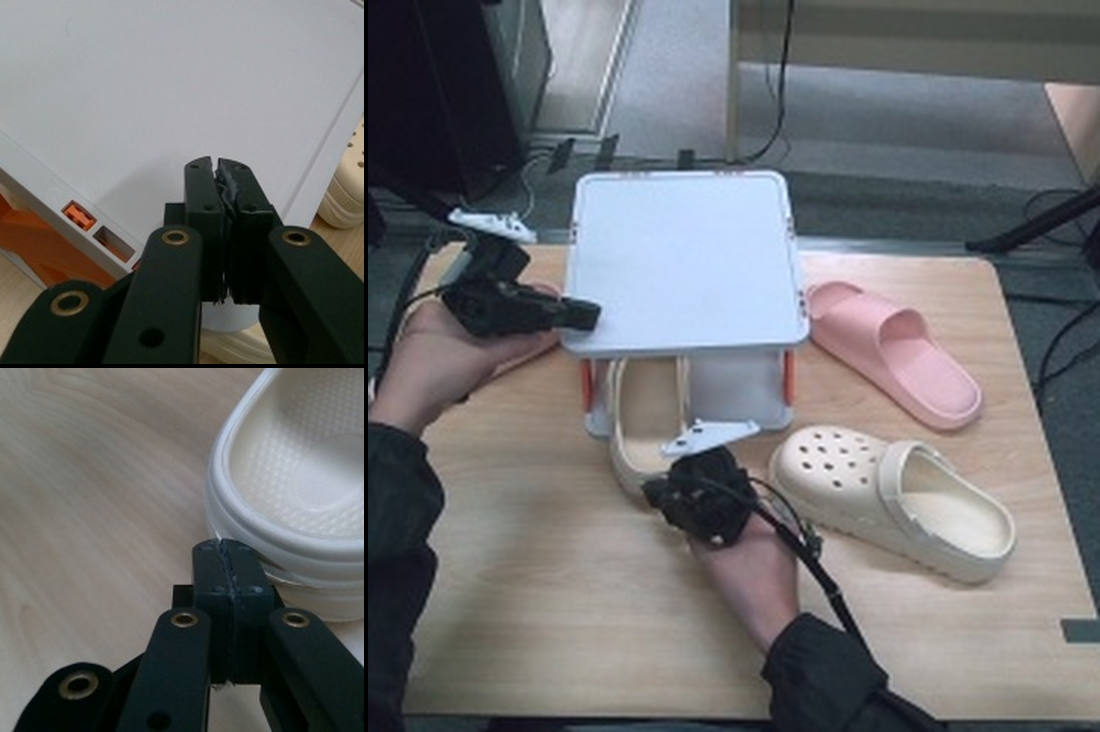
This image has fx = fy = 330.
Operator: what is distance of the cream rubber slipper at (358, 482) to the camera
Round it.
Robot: 13cm
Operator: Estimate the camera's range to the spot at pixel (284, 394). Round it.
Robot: 15cm
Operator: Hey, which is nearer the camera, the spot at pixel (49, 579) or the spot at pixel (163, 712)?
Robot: The spot at pixel (163, 712)
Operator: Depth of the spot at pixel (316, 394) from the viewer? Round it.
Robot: 15cm
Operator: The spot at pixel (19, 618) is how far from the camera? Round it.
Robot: 17cm
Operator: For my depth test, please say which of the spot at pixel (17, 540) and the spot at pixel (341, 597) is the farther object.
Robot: The spot at pixel (17, 540)
